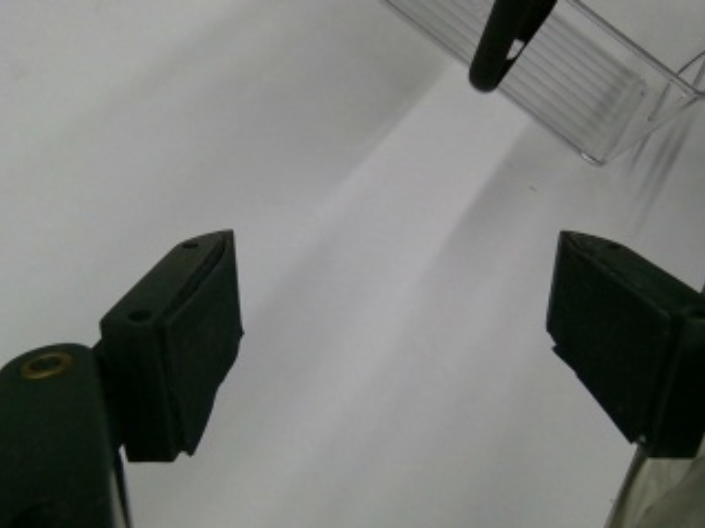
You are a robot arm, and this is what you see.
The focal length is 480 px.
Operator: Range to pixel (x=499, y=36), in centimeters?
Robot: About 13.2 cm.
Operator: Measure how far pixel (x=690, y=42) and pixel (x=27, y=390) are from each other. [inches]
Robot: About 18.5 in.
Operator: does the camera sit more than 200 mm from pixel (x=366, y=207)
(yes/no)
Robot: Yes.
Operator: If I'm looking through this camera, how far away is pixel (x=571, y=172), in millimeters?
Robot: About 292 mm.
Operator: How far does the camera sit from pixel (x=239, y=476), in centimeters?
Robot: About 19.6 cm.
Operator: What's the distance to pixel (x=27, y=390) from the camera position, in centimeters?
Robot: About 6.4 cm.
